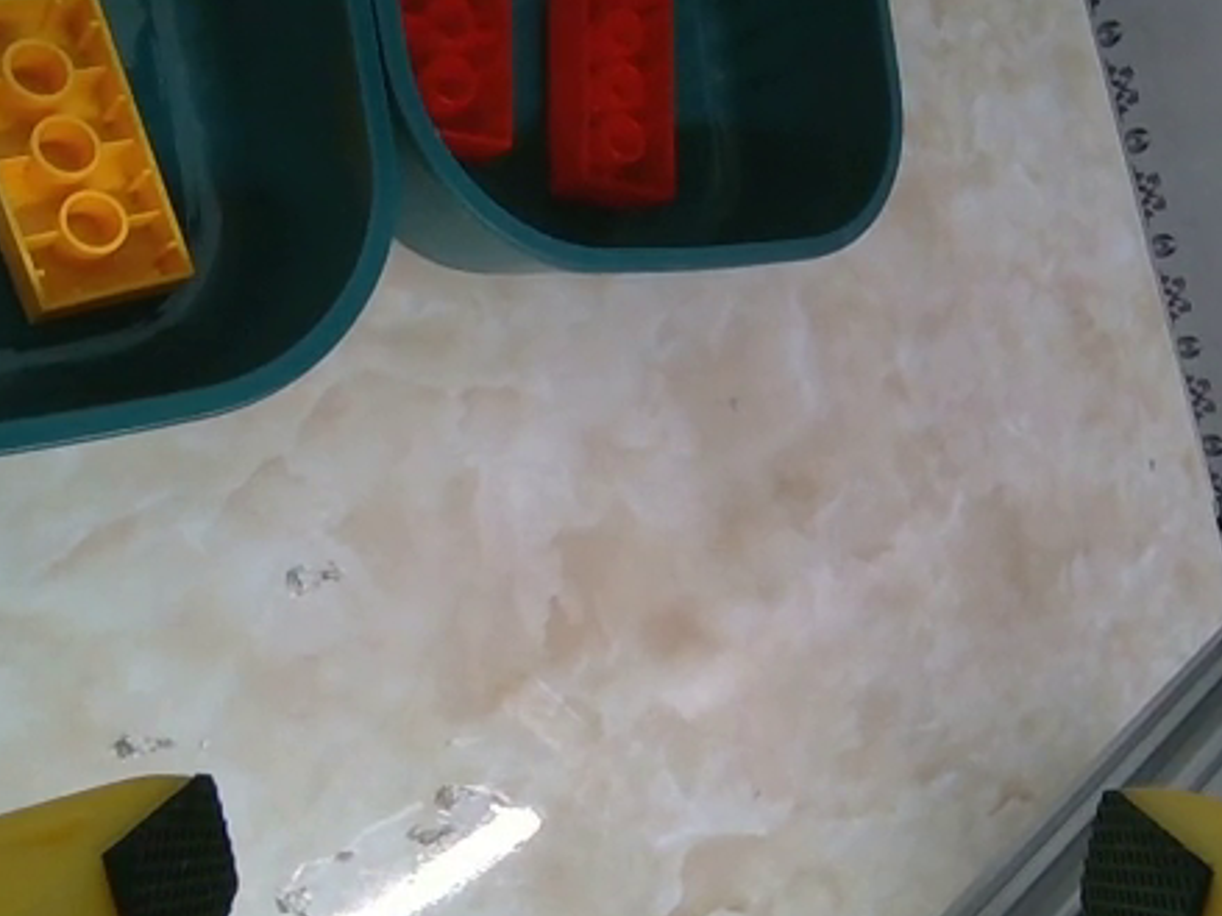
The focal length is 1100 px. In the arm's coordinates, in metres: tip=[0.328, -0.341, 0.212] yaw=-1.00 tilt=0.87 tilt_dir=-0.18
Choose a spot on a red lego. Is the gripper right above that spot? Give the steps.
Red lego: at (608, 18)
Where the gripper would land: (111, 680)
Error right in the picture ≈ 0.110 m
Error up in the picture ≈ 0.182 m
Picture right, in the arm's axes = (cos(yaw), sin(yaw)) = (cos(-1.00), sin(-1.00)) = (0.540, -0.841)
Picture up, in the arm's axes = (-sin(yaw), cos(yaw)) = (0.841, 0.540)
Move = error right * picture right + error up * picture up = 0.110 * (0.540, -0.841) + 0.182 * (0.841, 0.540) = (0.212, 0.006) m
Goal = tip + move = (0.328, -0.341) + (0.212, 0.006) = (0.540, -0.335) m
Distance to move = sqrt(0.212^2 + 0.006^2) = 0.212 m
Lined up (within 0.02 m)? 0.212 >= 0.02, so no
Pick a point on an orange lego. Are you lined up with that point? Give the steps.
Orange lego: at (29, 65)
Where the gripper would land: (111, 680)
Error right in the picture ≈ -0.031 m
Error up in the picture ≈ 0.127 m
Picture right, in the arm's axes = (cos(yaw), sin(yaw)) = (cos(-1.00), sin(-1.00)) = (0.540, -0.841)
Picture up, in the arm's axes = (-sin(yaw), cos(yaw)) = (0.841, 0.540)
Move = error right * picture right + error up * picture up = -0.031 * (0.540, -0.841) + 0.127 * (0.841, 0.540) = (0.090, 0.095) m
Goal = tip + move = (0.328, -0.341) + (0.090, 0.095) = (0.418, -0.246) m
Distance to move = sqrt(0.090^2 + 0.095^2) = 0.131 m
Lined up (within 0.02 m)? 0.131 >= 0.02, so no
